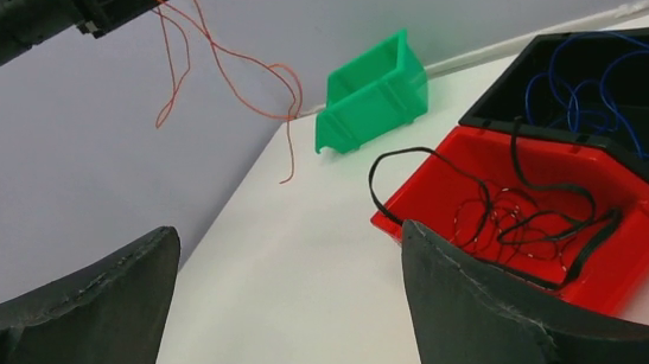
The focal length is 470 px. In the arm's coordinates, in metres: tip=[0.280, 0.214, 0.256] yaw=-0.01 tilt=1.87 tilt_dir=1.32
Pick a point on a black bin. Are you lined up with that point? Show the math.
Black bin: pixel (643, 83)
Going straight down, the gripper lands: below the image
Gap right in the image ≈ 0.202 m
Gap up in the image ≈ 0.243 m
Image right, in the arm's axes = (cos(yaw), sin(yaw)) = (cos(-0.01), sin(-0.01)) = (1.000, -0.010)
Image up, in the arm's axes = (-sin(yaw), cos(yaw)) = (0.010, 1.000)
Move = gap right * image right + gap up * image up = 0.202 * (1.000, -0.010) + 0.243 * (0.010, 1.000) = (0.204, 0.241) m
Goal = tip + move = (0.280, 0.214) + (0.204, 0.241) = (0.484, 0.455) m
Length of the move = sqrt(0.204^2 + 0.241^2) = 0.316 m
Lined up (within 0.02 m)? 0.316 >= 0.02, so no
